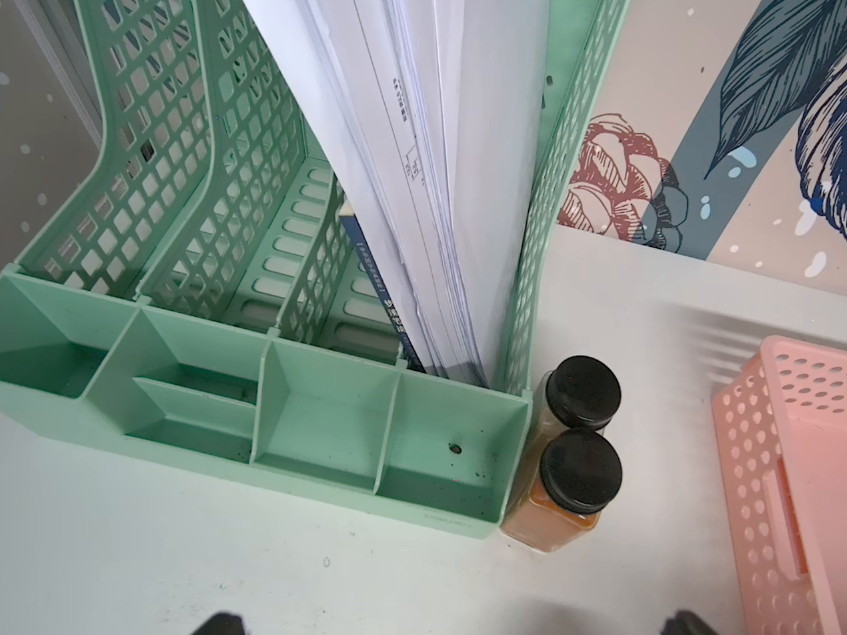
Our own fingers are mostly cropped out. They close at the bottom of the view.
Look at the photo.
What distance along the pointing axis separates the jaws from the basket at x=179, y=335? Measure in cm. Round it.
20 centimetres ahead.
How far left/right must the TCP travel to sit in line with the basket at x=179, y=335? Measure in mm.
That's 175 millimetres left.
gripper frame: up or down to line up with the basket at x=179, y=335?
The gripper should go down.
